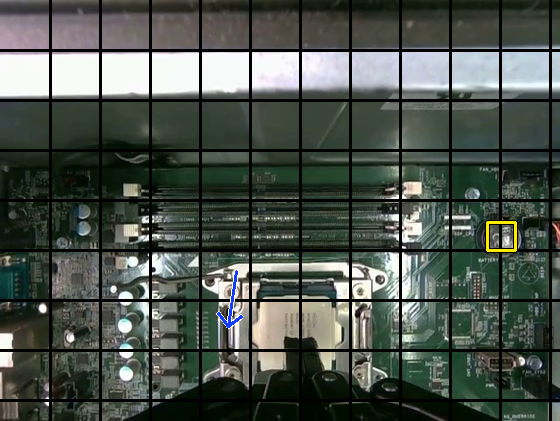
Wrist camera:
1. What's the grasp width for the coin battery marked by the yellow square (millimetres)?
22
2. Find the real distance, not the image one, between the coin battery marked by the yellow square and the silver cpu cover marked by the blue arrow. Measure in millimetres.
157
